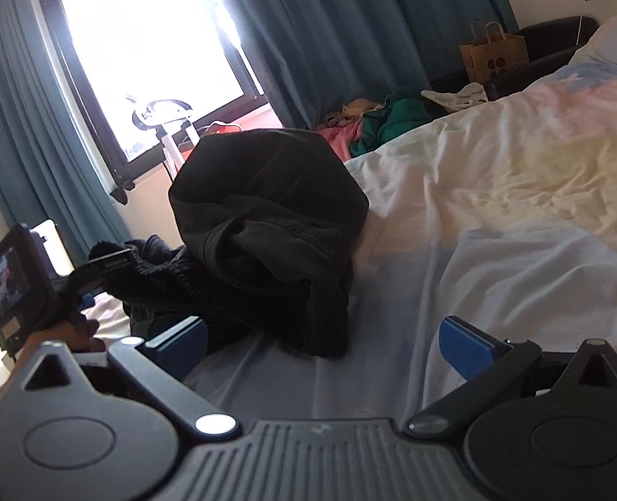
Operator: How far away does pixel (368, 40) sit from the point where this was shot (meters)? Return JSON.
Robot: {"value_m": 1.49}
Operator: what depth is pixel (75, 157) at
I need it in meters. Return JSON.
Robot: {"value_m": 1.59}
Operator: which one closer to camera, pixel (402, 124) or pixel (558, 276)? Return JSON.
Robot: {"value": "pixel (558, 276)"}
Operator: Which one is closer up, pixel (309, 35) or pixel (509, 56)? Return JSON.
Robot: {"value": "pixel (509, 56)"}
Operator: Depth estimate for pixel (46, 173), please. I need it in meters. Return JSON.
Robot: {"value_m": 1.61}
